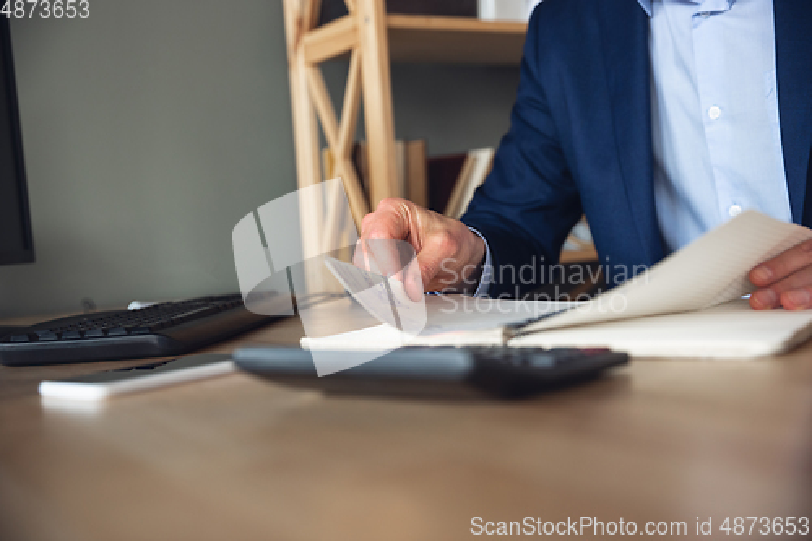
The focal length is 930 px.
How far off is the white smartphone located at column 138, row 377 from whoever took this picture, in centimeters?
45.2 centimeters

